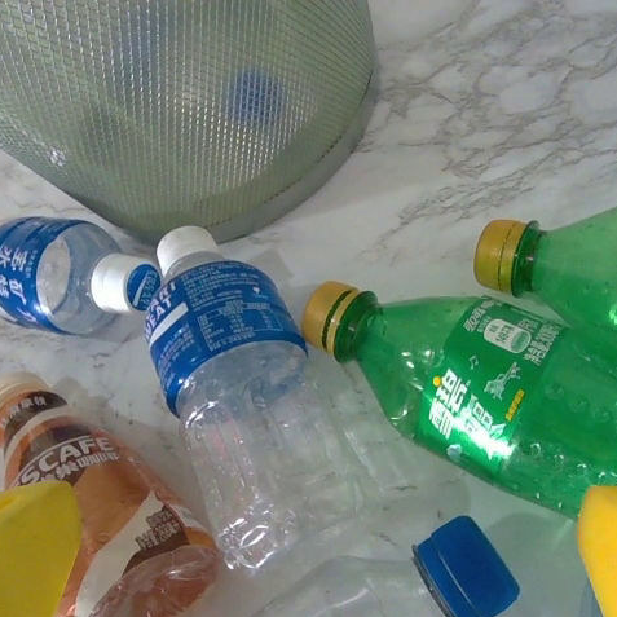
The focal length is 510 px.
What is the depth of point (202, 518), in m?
0.233
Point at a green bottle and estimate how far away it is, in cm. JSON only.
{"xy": [490, 384], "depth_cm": 15.7}
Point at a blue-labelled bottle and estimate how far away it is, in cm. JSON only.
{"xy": [272, 466], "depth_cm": 17.3}
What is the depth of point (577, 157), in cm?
24.7
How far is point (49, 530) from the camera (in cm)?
8.5
